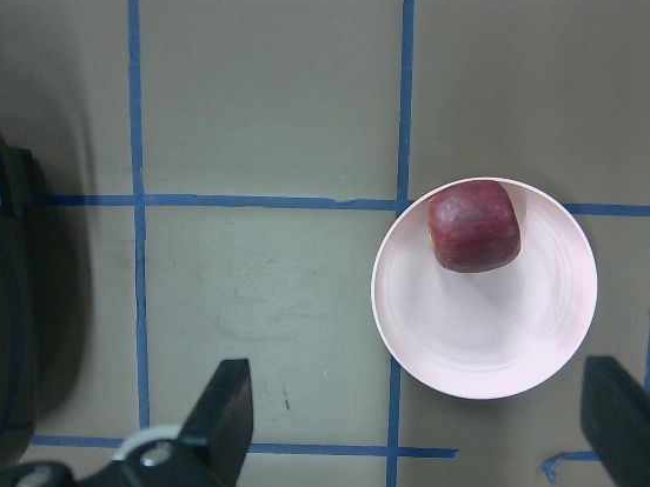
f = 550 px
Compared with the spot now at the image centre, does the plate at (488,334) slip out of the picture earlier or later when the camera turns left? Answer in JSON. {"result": "earlier"}
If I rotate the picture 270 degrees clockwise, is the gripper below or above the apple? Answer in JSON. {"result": "below"}
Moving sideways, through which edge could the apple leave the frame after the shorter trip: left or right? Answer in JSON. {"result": "right"}
